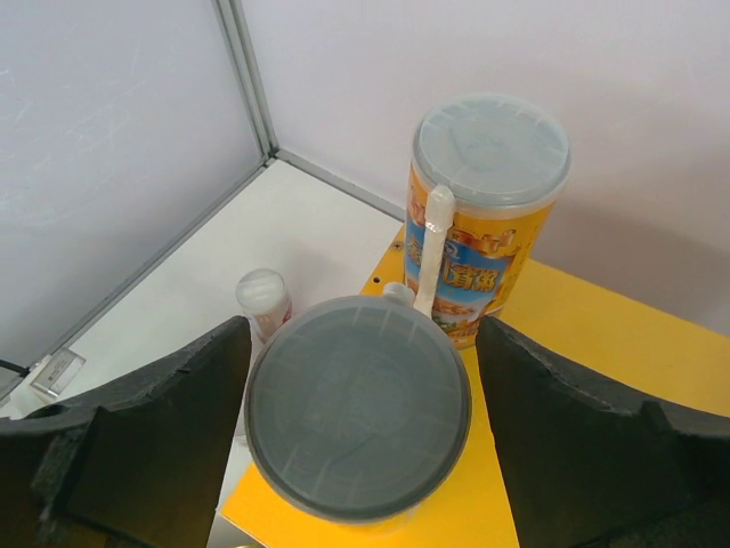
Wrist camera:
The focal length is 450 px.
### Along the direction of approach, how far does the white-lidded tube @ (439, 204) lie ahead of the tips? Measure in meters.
0.048 meters.

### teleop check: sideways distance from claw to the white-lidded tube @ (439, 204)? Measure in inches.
1.2 inches to the right.

